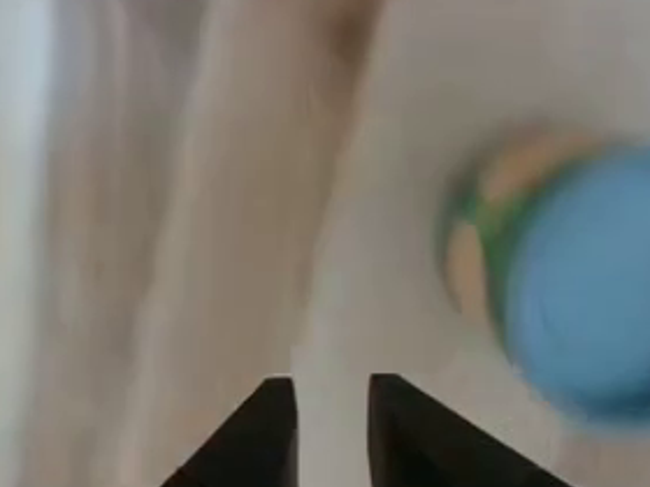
**Question:** If I'm looking through this camera, how far away is the spot at pixel <224, 365>? (Unit: cm) Leave out the unit.
**Answer:** 22.0

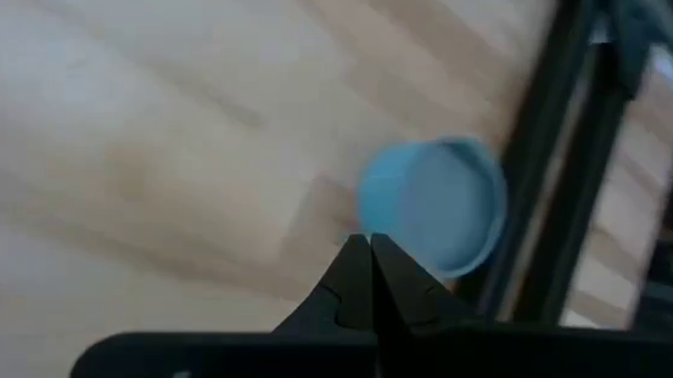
**Question:** If I'm looking through this camera, how far away is the spot at pixel <425, 124>? (Unit: cm) Leave out the unit.
**Answer:** 21.8

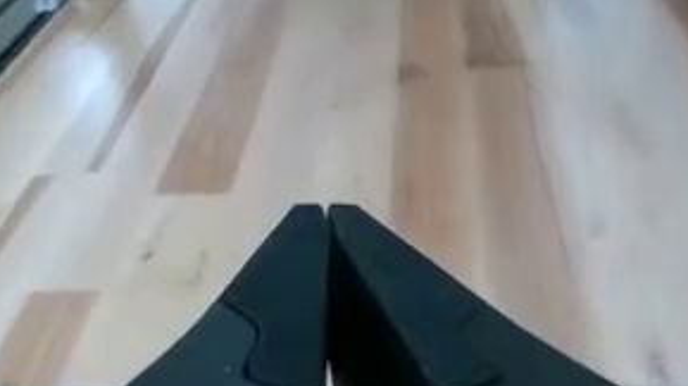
**Question:** If I'm looking through this camera, how far away is the spot at pixel <72, 365>? (Unit: cm) Leave out the unit.
**Answer:** 35.0

